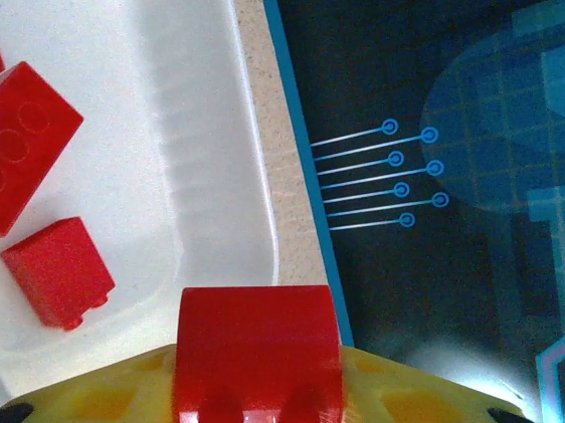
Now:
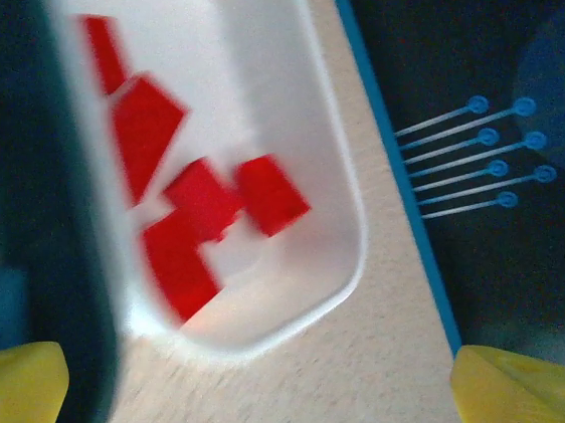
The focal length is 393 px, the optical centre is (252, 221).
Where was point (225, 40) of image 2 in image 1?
[137, 28]
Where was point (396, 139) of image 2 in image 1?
[312, 150]
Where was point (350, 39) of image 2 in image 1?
[275, 42]
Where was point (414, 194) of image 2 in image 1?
[325, 207]
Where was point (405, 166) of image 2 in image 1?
[318, 178]
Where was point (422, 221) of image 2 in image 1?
[330, 234]
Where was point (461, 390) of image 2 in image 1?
on the gripper
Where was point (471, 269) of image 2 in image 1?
[369, 283]
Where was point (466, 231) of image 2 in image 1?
[369, 246]
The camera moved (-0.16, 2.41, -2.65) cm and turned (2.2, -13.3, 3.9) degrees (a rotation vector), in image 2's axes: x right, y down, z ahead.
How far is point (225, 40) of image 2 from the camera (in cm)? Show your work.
In image 1: (137, 28)
Lens distortion: small
Corrected for the turn = (137, 28) rotated by (-2.2, 13.3, -3.9) degrees = (221, 59)
Parallax in y = 59 - 40 = 19 px
Pixels from centre = 59 - 221 = -162 px
Depth = (focal length * move down - pixels from centre * move ahead) / parallax = (393 * 2.41 - (-162) * (-2.65)) / 19 = (947.13 - 429.3) / 19 = 517.83 / 19 = 27.3 cm
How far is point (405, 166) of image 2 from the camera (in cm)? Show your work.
In image 1: (318, 178)
Lens distortion: small
Corrected for the turn = (318, 178) rotated by (-2.2, 13.3, -3.9) degrees = (414, 183)
Parallax in y = 183 - 166 = 17 px
Pixels from centre = 183 - 221 = -38 px
Depth = (focal length * move down - pixels from centre * move ahead) / parallax = (393 * 2.41 - (-38) * (-2.65)) / 17 = (947.13 - 100.7) / 17 = 846.43 / 17 = 49.8 cm
